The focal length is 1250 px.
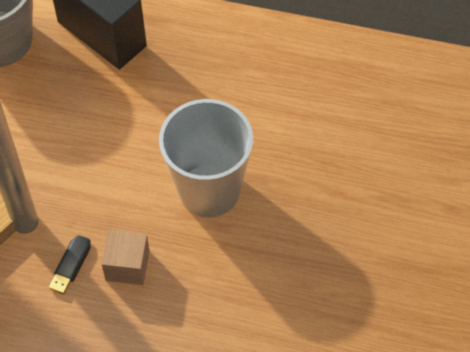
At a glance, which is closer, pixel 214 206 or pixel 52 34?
pixel 214 206

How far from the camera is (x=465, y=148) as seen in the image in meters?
1.00

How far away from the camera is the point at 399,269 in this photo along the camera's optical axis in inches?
37.34

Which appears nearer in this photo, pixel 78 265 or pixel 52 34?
pixel 78 265

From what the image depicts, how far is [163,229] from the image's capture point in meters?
0.97

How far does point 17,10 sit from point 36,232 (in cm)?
17.4

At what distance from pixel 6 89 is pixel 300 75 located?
9.60 inches

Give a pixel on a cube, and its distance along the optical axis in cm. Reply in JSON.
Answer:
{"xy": [125, 257], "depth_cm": 92.4}

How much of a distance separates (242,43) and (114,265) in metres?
0.24

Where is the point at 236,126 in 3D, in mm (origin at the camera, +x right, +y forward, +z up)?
(1, 939, 37)

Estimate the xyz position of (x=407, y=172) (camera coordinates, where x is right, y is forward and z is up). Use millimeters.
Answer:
(137, 990, 3)

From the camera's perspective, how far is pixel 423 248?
957 mm

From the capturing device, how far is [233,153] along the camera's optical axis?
3.165 ft

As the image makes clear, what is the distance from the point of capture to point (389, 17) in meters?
1.48

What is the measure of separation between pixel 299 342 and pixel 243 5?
0.31 metres

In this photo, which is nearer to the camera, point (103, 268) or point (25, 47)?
point (103, 268)

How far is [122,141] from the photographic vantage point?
100.8cm

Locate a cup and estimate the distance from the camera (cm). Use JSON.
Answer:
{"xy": [206, 152], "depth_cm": 97.9}

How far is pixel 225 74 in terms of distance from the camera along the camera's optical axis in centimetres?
103.9
